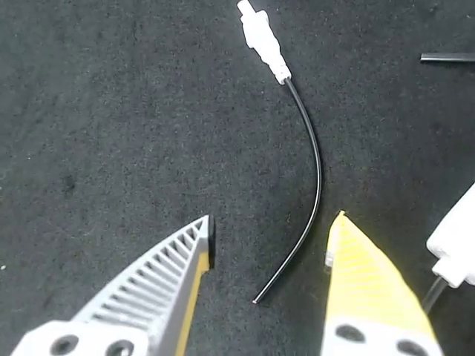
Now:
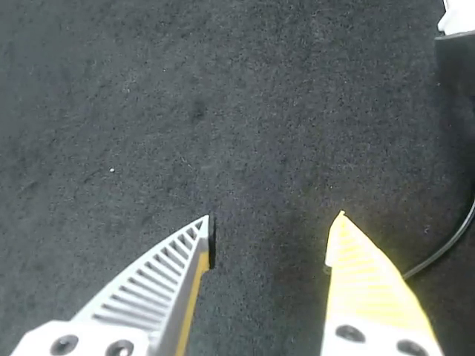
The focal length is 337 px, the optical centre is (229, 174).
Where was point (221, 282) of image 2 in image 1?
hidden
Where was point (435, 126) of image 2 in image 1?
[270, 128]
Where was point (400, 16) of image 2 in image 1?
[217, 45]
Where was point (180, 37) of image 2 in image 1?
[36, 123]
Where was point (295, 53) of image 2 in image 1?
[140, 105]
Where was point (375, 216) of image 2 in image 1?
[245, 223]
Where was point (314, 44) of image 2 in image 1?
[153, 91]
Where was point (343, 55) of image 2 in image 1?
[180, 94]
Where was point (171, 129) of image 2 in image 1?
[48, 209]
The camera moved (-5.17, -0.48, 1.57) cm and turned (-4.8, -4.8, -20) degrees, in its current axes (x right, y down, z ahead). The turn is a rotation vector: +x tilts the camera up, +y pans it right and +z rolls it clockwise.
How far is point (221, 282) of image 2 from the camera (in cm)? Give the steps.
Same point in image 1: hidden, so can't triangulate
Depth by eye ≈ 15.9 cm
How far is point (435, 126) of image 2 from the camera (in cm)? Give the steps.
Same point in image 1: (270, 128)
Lens distortion: small
Without the rotation = (270, 128) rotated by (4.8, 4.8, 20) degrees = (318, 121)
Shift in x = 318 - 435 = -117 px
Pixels from centre = 318 - 229 = 89 px
Depth = (focal length × move right - pixels from centre × move ahead) / shift = (337 × (-5.17) - 89 × 1.57) / (-117) = (-1742.29 - 139.73) / (-117) = -1882.02 / (-117) = 16.1 cm
